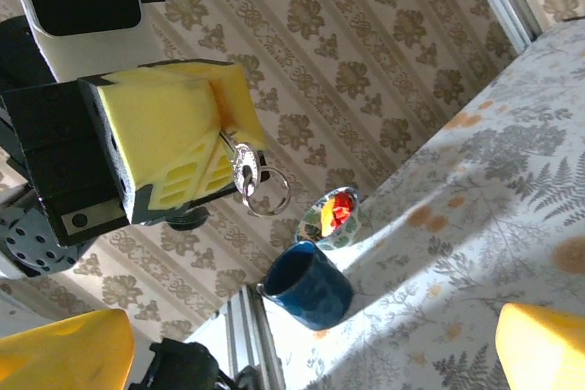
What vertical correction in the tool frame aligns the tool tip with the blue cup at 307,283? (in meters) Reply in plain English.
The up/down move of the end effector in its own frame that lines it up with the blue cup at 307,283 is 0.242m down.
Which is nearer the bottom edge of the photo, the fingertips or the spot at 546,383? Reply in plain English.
The spot at 546,383 is closer to the bottom edge than the fingertips.
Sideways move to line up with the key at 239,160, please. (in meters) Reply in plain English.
The sideways correction needed to align the end effector with the key at 239,160 is 0.022m to the left.
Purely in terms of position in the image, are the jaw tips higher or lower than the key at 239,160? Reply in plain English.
In the image, the jaw tips appear lower than the key at 239,160.
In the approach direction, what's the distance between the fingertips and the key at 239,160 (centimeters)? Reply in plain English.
The gripper's remaining advance to be level with the key at 239,160 is 4.1cm.
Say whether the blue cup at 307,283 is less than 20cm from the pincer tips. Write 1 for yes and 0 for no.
0
